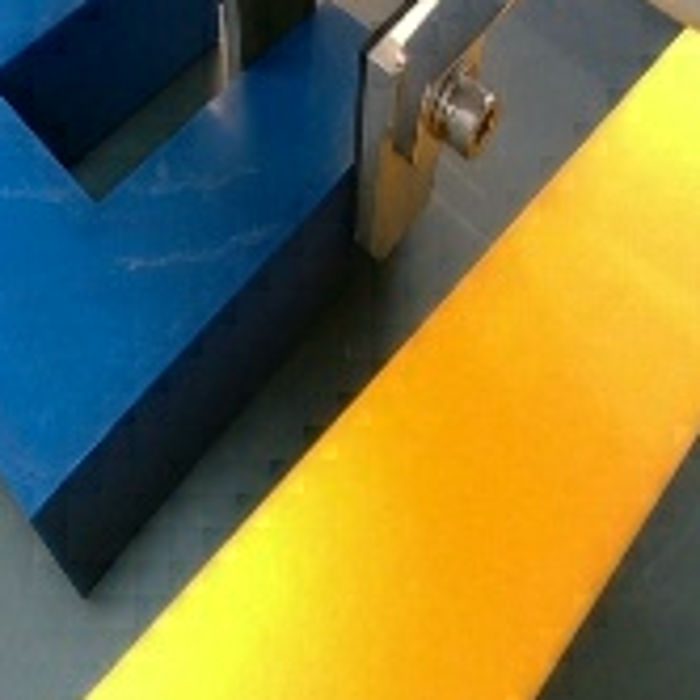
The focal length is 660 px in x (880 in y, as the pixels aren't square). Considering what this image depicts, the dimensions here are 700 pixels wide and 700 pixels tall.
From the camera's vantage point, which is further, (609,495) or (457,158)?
(457,158)

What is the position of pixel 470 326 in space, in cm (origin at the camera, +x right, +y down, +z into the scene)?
(1.9, -0.3, 10.6)

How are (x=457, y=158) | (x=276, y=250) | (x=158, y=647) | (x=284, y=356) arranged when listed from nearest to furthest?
(x=158, y=647)
(x=276, y=250)
(x=284, y=356)
(x=457, y=158)

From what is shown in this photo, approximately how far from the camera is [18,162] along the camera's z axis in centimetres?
11.8

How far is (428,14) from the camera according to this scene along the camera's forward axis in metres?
0.106

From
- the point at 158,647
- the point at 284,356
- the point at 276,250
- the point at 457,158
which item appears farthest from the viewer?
the point at 457,158

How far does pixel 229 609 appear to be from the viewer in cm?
8.6

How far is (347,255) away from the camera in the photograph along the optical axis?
0.142 meters

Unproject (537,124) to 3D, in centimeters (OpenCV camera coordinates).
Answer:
(5.0, -4.6, 17.8)

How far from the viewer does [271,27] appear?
5.30 inches

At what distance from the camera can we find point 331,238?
0.419 feet

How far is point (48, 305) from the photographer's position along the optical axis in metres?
0.106

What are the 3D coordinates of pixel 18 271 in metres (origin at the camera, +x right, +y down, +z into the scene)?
(-0.057, -0.010, 0.108)

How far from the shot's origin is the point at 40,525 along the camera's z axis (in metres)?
0.095

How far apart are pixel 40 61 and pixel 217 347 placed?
0.227ft

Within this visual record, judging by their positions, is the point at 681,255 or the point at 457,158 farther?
the point at 457,158

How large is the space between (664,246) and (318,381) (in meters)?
0.068

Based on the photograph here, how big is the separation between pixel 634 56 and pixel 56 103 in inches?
6.23

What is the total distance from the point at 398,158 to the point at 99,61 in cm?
7.8

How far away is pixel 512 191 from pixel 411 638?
0.105 meters

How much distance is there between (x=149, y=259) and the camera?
111mm

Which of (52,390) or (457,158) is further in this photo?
(457,158)

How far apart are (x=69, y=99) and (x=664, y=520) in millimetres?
145
